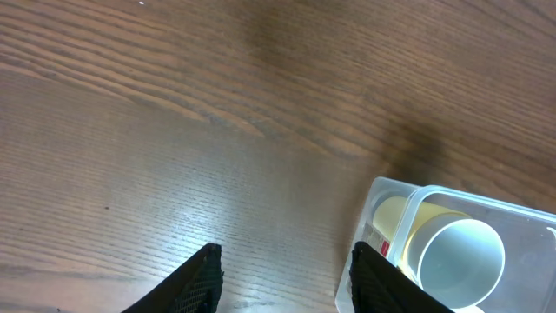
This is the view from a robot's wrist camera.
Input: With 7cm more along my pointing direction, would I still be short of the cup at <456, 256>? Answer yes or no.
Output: Yes.
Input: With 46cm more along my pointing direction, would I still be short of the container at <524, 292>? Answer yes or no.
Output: No.
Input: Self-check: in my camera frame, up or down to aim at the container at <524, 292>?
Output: Down.
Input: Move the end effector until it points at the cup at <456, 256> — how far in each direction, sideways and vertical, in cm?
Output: 16.0cm to the right; 12.0cm down.
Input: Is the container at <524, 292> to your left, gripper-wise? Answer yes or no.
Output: No.
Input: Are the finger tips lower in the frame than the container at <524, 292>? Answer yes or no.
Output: No.
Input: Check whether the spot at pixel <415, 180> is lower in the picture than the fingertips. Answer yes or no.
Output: No.
